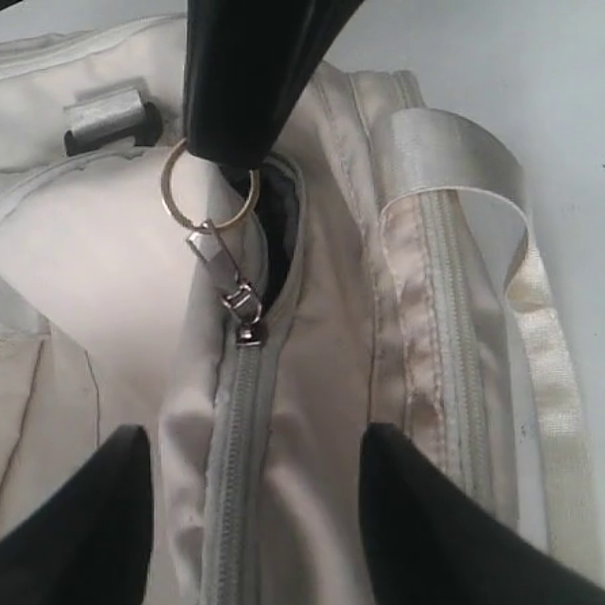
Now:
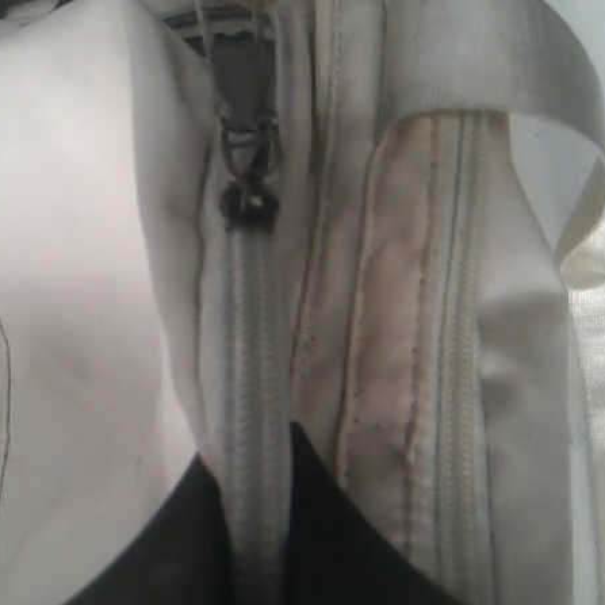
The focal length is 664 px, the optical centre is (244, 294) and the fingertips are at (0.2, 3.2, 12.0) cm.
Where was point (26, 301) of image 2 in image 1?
[120, 348]
